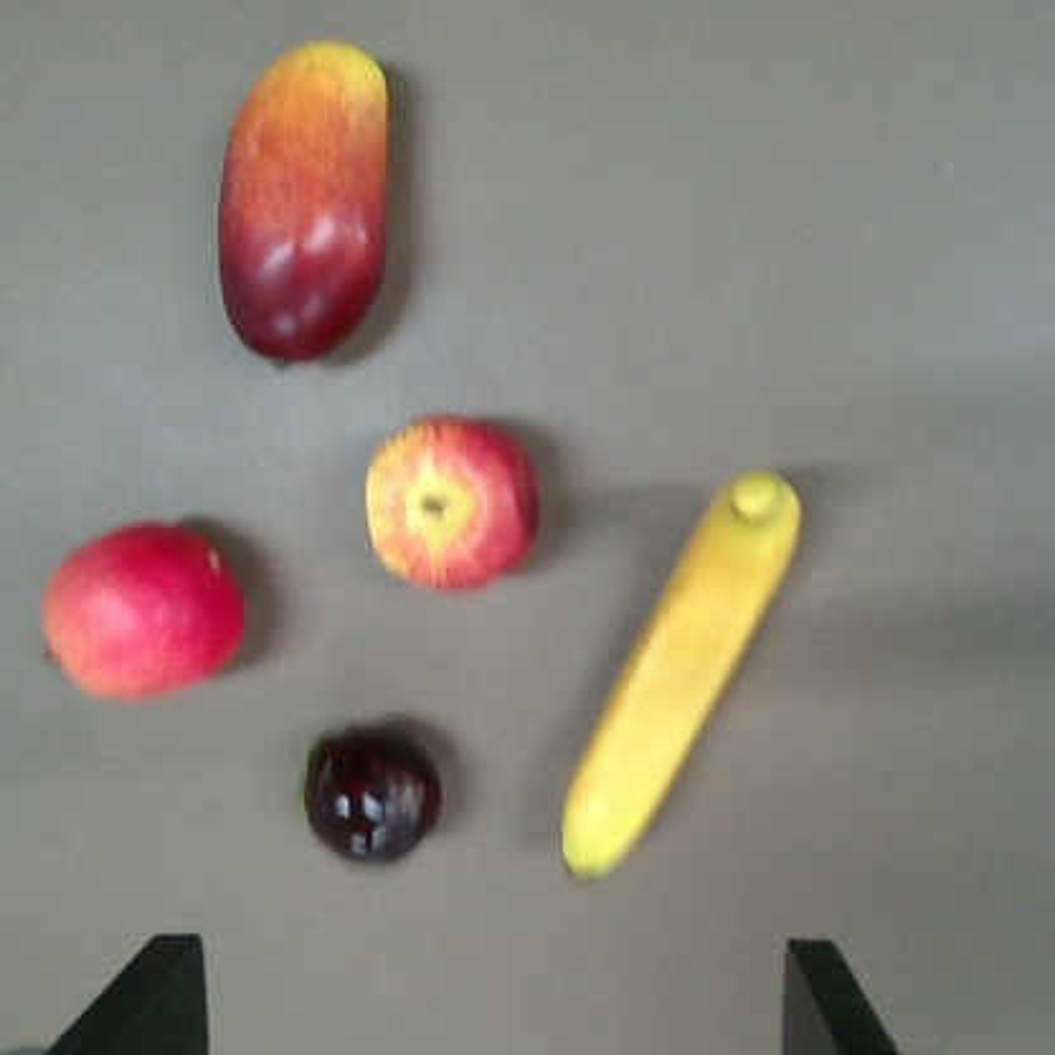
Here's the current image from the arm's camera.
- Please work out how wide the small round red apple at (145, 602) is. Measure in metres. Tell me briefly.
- About 0.079 m.
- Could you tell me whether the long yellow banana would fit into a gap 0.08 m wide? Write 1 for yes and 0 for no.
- 1
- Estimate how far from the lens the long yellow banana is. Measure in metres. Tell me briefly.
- Around 0.373 m.
